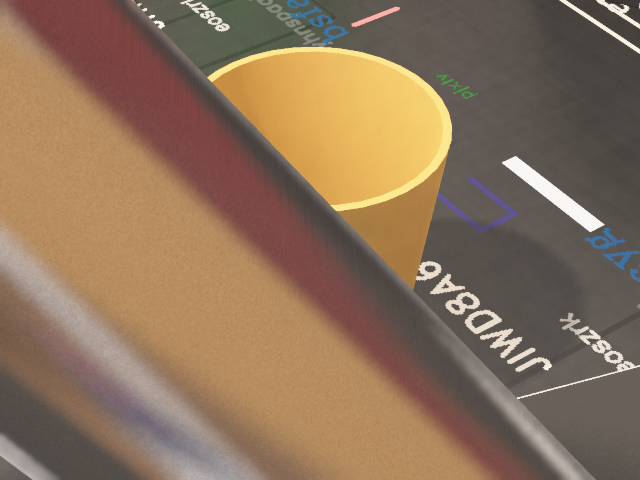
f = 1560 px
Measure how much further back point (633, 459) is relative to point (1, 101). Report lengths in cm. Answer in a sentence. -> The extra depth of point (633, 459) over point (1, 101) is 31.0 cm.
Measure how much further back point (629, 394) is relative to point (171, 177). Report lengths in cm. Answer in a sentence. -> The extra depth of point (629, 394) over point (171, 177) is 31.1 cm.
Depth reading at point (11, 406) (cm)? Answer in a sentence. -> The camera is separated from point (11, 406) by 26.5 cm.
